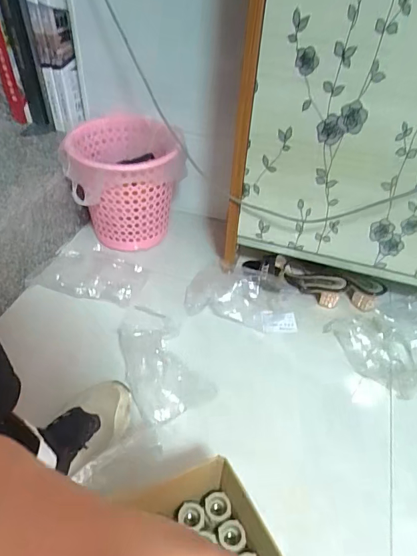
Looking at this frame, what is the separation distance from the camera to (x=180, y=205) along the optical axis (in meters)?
1.110

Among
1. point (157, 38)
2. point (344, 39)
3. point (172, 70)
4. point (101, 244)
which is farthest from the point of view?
point (101, 244)

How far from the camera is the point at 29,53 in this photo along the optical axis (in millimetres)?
968

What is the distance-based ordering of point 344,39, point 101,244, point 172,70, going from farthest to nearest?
point 101,244 > point 172,70 > point 344,39

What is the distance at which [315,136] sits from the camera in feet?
2.293

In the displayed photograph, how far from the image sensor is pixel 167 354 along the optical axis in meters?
0.739

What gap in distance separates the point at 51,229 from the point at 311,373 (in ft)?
2.080

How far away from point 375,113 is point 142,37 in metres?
0.455

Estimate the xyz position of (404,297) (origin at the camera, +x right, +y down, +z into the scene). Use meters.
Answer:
(0.404, 0.039, 0.857)

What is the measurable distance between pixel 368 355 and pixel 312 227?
0.262 m

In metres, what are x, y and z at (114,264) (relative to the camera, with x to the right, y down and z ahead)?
(-0.213, -0.030, 0.945)

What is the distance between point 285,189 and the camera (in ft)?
2.532

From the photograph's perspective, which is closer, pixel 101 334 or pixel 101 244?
pixel 101 334

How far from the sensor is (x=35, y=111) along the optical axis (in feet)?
3.622

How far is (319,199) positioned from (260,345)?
29.9 centimetres

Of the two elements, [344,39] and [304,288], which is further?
[304,288]

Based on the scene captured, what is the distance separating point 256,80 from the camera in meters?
0.663

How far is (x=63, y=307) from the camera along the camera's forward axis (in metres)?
0.870

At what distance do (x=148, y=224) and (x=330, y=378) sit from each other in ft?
1.664

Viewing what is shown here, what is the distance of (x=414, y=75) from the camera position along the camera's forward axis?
1.949 feet

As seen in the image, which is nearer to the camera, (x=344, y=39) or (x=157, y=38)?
(x=344, y=39)

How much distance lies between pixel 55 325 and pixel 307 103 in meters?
0.632

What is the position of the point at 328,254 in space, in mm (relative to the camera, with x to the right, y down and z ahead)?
(242, -46, 838)
